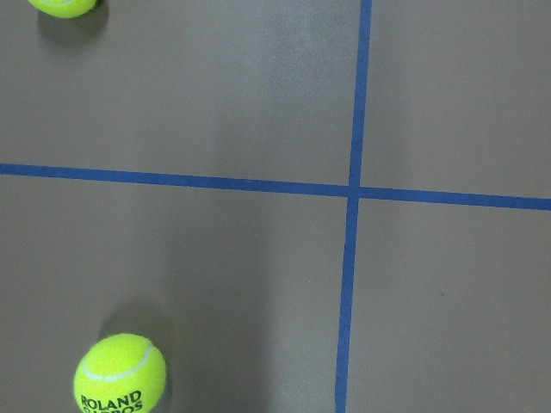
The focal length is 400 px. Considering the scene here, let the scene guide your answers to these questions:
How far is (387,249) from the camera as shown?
13.82 inches

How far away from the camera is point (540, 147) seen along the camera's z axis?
34.9cm

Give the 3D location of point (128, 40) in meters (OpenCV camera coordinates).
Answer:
(-0.138, -0.154, 0.372)

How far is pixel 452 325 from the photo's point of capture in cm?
34.5

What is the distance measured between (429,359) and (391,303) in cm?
5.8

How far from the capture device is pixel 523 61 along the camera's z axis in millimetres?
353

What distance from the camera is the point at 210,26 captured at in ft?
1.210

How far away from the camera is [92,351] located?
312mm

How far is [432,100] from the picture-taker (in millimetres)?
355

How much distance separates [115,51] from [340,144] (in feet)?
0.746

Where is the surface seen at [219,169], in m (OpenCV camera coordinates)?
(-0.051, -0.032, 0.362)

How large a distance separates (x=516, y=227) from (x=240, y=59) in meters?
0.288

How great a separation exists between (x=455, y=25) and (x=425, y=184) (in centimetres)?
14.7

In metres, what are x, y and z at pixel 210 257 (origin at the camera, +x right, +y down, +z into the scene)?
(-0.059, 0.048, 0.358)

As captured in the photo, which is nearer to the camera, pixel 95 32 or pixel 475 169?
pixel 475 169

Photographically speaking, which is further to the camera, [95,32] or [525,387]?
[95,32]

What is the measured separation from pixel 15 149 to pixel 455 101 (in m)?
0.407

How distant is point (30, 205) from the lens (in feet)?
1.209

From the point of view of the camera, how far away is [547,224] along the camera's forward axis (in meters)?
0.346

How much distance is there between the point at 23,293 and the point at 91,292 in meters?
0.064
